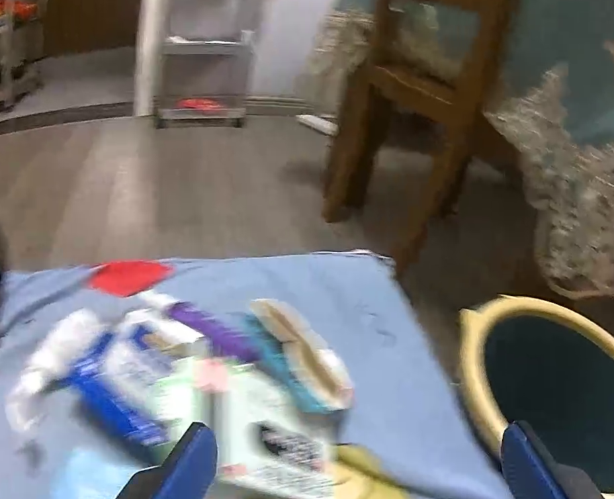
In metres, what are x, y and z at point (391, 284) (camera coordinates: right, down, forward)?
(0.093, 0.038, 0.449)

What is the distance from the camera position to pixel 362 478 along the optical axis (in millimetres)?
259

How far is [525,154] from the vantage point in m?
0.49

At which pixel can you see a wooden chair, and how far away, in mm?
[418,71], 750 mm

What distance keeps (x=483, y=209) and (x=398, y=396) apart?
1.15 metres

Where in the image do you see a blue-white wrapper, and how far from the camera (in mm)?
(123,380), 262 mm

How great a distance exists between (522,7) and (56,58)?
3.49 m

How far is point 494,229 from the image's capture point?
3.939ft

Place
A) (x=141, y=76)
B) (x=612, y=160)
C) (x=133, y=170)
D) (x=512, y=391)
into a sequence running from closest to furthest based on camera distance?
(x=612, y=160)
(x=512, y=391)
(x=133, y=170)
(x=141, y=76)

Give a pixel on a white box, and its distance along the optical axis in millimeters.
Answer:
(277, 447), 215 millimeters

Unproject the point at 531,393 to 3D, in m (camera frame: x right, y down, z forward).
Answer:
(0.291, 0.181, 0.455)

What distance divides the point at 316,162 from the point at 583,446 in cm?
116.1

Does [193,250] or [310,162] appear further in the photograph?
[310,162]

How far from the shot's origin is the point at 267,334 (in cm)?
28.2

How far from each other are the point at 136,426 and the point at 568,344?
1.536ft

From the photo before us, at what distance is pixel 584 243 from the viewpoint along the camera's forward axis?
40.0 cm

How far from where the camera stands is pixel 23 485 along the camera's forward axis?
0.20 metres

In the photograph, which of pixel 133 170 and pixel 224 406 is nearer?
pixel 224 406

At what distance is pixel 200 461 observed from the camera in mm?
96

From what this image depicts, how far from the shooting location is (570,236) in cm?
41.8
